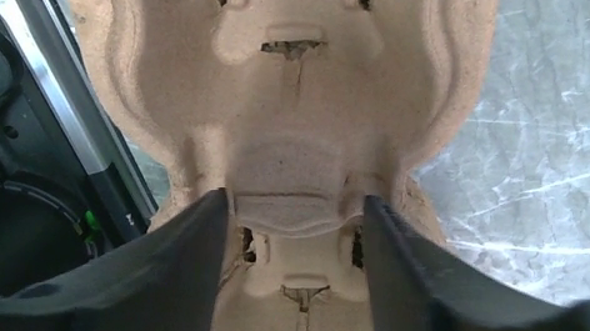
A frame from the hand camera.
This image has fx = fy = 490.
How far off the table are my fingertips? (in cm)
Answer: 6.5 cm
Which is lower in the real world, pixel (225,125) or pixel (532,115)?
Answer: pixel (532,115)
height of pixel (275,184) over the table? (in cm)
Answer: 6.8 cm
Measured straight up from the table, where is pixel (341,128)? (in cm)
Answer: 5.9 cm
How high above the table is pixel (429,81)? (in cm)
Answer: 6.3 cm
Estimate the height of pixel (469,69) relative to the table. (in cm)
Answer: 6.8 cm
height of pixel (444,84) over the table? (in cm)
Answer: 6.7 cm
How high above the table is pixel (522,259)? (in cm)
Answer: 0.0 cm
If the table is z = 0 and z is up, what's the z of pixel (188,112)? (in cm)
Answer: 5.5 cm
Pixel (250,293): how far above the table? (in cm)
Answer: 3.1 cm
